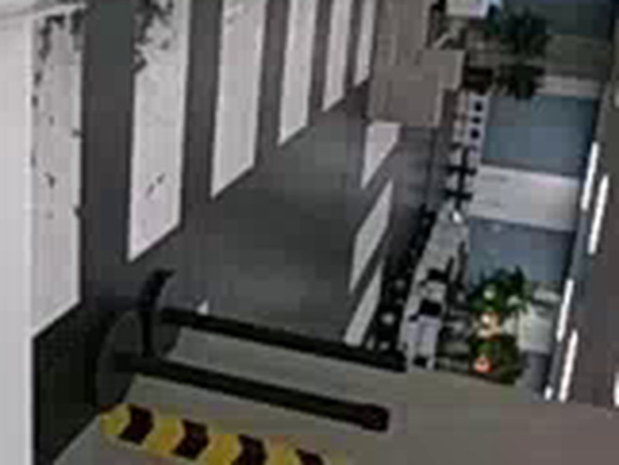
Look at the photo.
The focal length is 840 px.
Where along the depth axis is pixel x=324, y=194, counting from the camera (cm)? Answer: 560.2 cm
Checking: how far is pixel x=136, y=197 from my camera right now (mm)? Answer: 2655 mm
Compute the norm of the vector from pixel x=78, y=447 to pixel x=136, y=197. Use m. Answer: 0.792 m
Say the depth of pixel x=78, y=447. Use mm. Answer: 2584 mm
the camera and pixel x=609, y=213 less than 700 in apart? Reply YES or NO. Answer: YES
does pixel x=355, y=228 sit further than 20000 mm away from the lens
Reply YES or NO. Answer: NO
